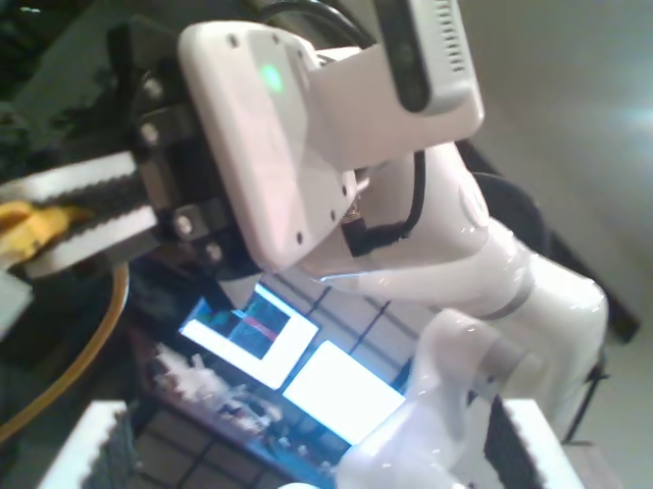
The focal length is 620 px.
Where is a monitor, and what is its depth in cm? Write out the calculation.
Pixel: (339, 392)
Edges: (322, 424), (365, 368)
Size in pixels = √((365 - 322)² + (424 - 368)²) = 71 px
Real size ≈ 28.0 cm
Distance from the camera = focal length · real size / size in pixels = 620 · 28.0 / 71 = 244.5 cm
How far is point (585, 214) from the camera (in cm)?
299.4
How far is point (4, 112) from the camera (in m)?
2.118
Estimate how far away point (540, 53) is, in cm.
245.7
